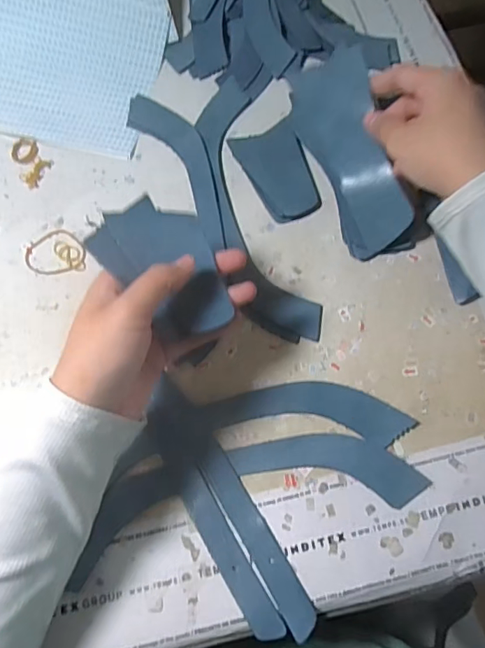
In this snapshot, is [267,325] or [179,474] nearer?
[179,474]

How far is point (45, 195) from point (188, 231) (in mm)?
174

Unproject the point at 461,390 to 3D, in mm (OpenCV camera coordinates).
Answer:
(151, 46, 342)

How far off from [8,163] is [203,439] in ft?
0.944

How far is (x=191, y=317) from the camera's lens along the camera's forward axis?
28.5 cm

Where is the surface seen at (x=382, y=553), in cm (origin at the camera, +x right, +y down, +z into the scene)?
(8.7, 14.2, 30.9)

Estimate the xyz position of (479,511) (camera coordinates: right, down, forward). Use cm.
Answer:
(15.0, 11.8, 31.4)

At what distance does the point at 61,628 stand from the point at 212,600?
92 mm

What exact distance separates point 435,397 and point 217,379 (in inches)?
5.95

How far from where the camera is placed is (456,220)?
11.65 inches

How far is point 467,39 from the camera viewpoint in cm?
160.2

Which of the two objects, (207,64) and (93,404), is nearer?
(93,404)

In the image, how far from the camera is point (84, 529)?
26.8cm

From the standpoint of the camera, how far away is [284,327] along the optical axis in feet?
1.192

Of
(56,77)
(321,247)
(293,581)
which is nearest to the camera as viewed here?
(293,581)

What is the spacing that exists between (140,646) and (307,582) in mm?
106

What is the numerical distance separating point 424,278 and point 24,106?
1.216 feet

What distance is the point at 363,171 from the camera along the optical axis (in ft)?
1.183

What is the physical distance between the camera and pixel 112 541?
0.314m

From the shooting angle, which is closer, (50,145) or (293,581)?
(293,581)

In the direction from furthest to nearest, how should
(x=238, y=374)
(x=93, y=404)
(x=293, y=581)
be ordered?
(x=238, y=374) → (x=293, y=581) → (x=93, y=404)

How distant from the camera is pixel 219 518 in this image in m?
0.318

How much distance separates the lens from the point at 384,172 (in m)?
0.352
